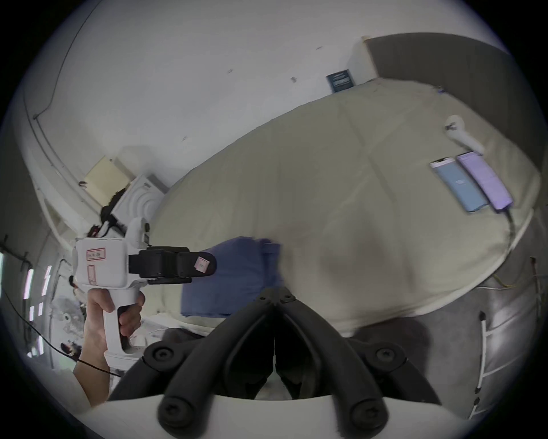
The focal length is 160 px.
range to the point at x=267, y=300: 3.4 inches
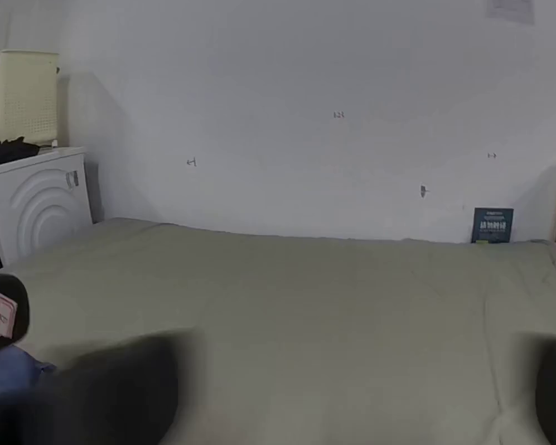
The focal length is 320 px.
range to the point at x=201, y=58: 48.5 inches
